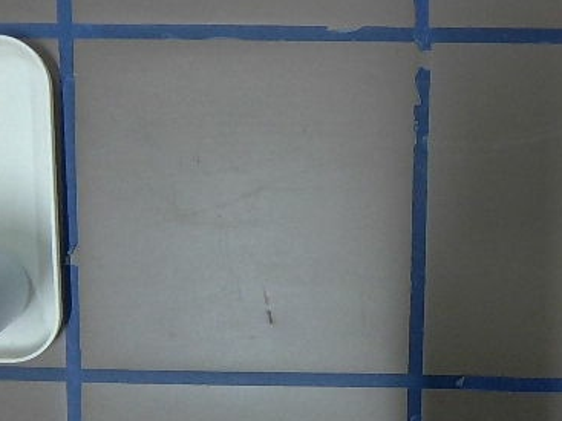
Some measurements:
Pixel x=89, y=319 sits 0.52 meters from the camera.
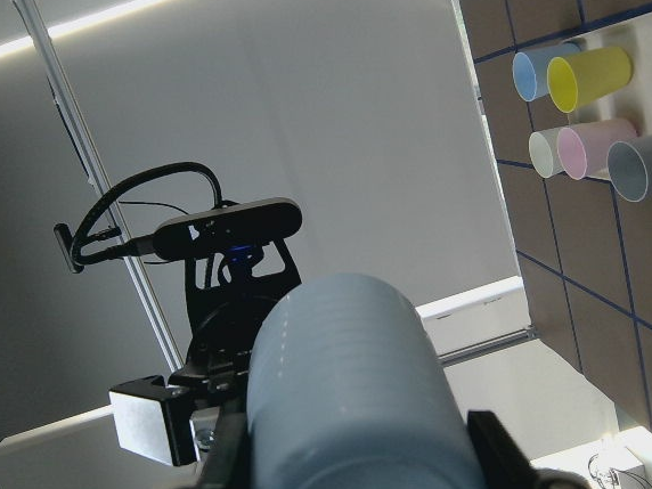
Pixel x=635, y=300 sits 0.88 meters from the camera.
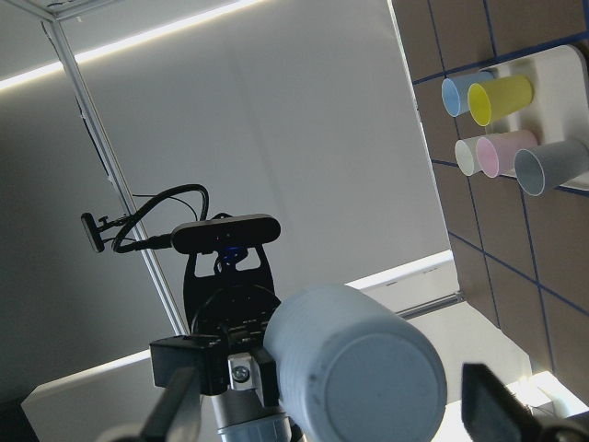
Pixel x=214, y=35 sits 2.22 meters from the camera.
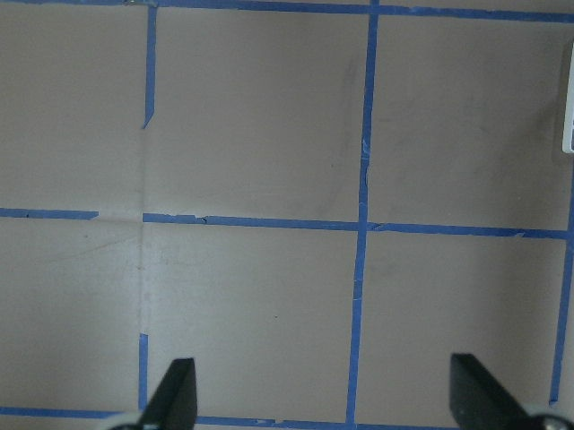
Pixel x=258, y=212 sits 0.47 meters from the camera.
